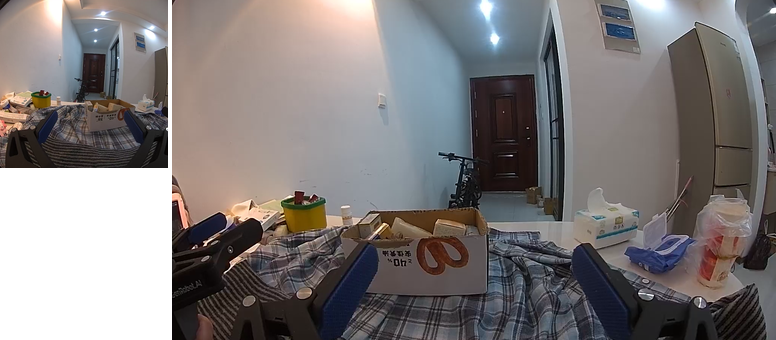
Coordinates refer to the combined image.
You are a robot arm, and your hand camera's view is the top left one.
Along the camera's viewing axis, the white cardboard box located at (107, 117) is 10.7 in out.
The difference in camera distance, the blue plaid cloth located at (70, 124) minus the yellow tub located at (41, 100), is -5.1 in.
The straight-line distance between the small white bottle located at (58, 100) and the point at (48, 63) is 28.3 in.
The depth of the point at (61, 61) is 59.8 in.
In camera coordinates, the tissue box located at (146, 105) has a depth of 16.6 in.
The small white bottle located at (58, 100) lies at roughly 22.1 in from the camera.
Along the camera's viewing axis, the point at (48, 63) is 41.1 in out.
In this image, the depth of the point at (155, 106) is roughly 49.3 in.
